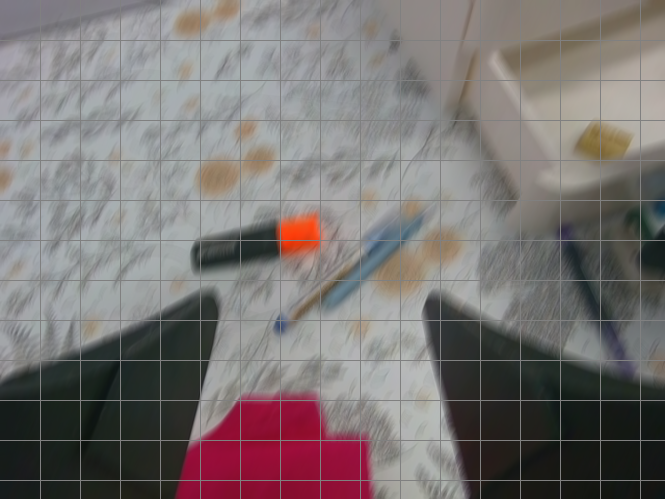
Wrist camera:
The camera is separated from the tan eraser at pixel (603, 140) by 0.32 meters.
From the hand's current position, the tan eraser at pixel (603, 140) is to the right.
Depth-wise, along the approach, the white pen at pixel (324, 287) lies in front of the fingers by 0.10 meters.
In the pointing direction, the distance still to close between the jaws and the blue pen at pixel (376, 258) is 0.12 meters.
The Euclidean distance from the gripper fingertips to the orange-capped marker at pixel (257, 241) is 0.18 meters.
